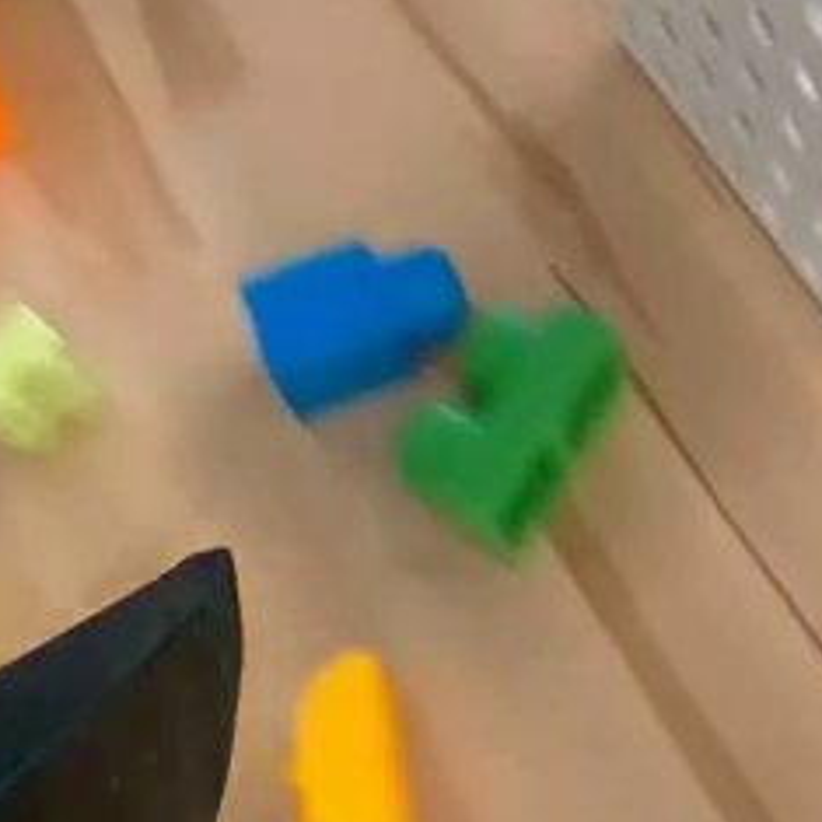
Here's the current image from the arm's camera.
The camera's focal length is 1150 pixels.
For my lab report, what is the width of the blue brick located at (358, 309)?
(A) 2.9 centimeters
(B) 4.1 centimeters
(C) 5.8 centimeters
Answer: B
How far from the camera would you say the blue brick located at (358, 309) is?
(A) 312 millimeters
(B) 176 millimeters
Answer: A
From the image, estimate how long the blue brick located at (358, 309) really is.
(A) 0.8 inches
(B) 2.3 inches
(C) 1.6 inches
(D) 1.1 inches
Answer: B
